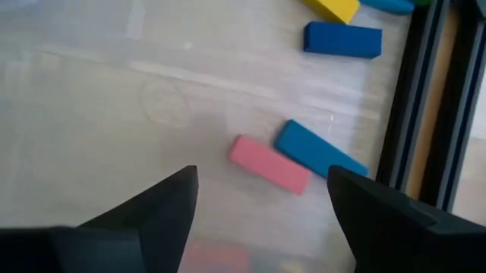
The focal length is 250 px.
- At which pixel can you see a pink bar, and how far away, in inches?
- (270, 164), 8.7 inches
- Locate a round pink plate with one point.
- I can't spot any round pink plate.
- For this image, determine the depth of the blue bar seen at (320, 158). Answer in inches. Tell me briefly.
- Roughly 8.9 inches from the viewpoint.
